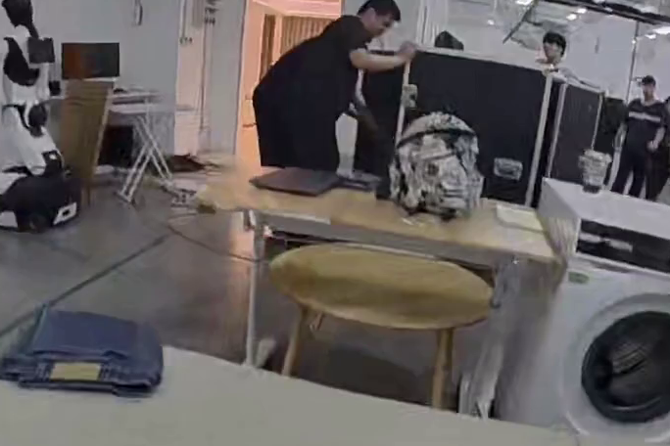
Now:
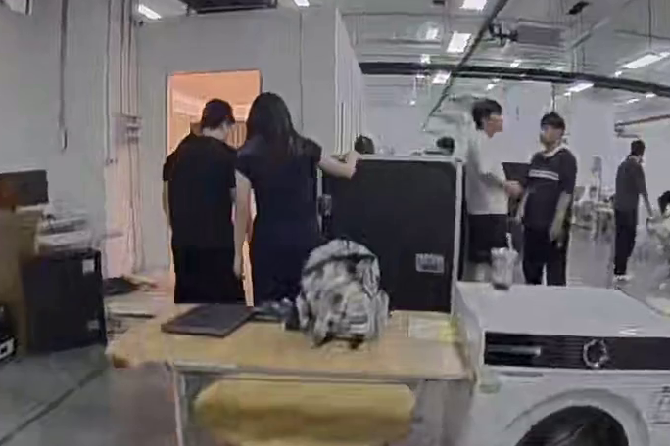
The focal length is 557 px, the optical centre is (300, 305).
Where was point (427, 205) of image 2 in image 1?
[513, 109]
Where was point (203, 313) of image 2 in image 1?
[291, 174]
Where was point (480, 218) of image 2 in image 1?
[566, 129]
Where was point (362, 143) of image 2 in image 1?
[452, 42]
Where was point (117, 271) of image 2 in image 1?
[182, 148]
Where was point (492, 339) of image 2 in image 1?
[587, 228]
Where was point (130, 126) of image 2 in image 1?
[208, 7]
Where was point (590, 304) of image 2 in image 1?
out of view
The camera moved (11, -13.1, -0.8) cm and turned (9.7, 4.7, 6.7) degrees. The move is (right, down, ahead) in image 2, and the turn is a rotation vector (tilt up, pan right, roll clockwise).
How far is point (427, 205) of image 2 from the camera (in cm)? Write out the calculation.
Match in image 1: (513, 109)
Lens distortion: too large to triangulate
Estimated depth ≈ 304.0 cm
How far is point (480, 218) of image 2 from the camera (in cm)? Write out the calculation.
Match in image 1: (566, 129)
Lens distortion: too large to triangulate
Estimated depth ≈ 385.9 cm
